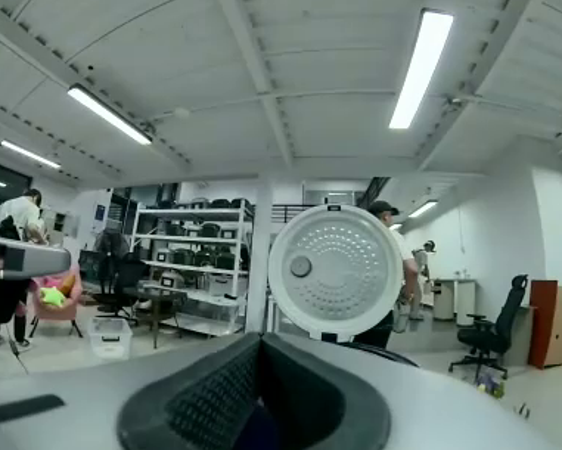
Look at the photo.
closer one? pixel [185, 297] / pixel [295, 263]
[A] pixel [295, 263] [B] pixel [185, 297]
A
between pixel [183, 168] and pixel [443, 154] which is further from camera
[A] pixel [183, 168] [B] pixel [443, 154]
A
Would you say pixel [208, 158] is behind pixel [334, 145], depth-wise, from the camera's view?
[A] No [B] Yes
B
